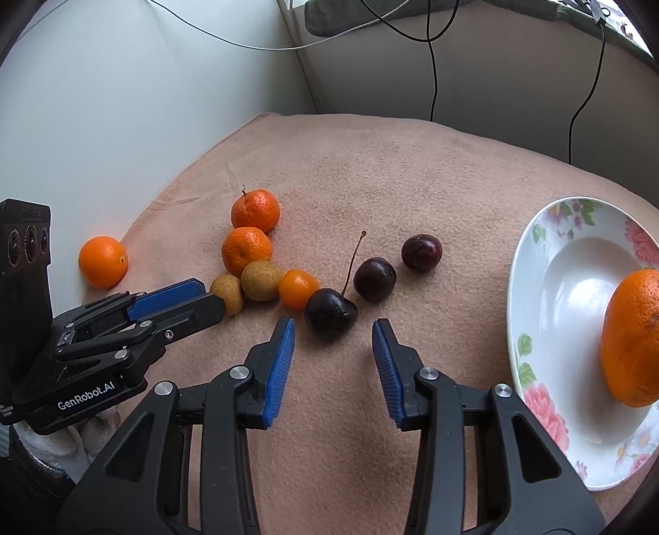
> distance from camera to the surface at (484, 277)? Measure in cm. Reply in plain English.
Somewhere near 13.4 cm.
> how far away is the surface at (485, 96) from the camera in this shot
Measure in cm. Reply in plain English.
Somewhere near 25.9 cm.
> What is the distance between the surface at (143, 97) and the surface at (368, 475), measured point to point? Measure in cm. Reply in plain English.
Straight line: 43.7 cm.
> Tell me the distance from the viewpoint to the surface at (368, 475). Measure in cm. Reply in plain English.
The camera is 9.0 cm from the surface at (368, 475).
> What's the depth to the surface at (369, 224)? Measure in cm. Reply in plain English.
18.1 cm from the camera.
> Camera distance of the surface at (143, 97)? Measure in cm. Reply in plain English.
Maybe 21.4 cm.
